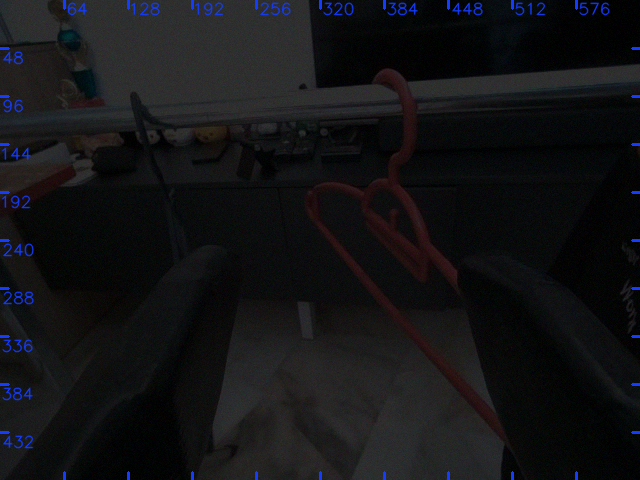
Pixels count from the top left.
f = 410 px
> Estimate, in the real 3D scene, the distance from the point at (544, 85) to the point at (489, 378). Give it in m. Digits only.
0.23
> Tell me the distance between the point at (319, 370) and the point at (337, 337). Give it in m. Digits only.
0.13
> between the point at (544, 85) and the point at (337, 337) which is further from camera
point at (337, 337)
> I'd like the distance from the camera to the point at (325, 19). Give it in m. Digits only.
0.94
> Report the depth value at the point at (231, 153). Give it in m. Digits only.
1.09
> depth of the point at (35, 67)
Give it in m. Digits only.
1.17
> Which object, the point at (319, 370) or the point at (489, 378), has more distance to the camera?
point at (319, 370)
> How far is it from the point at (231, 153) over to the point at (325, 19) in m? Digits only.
0.41
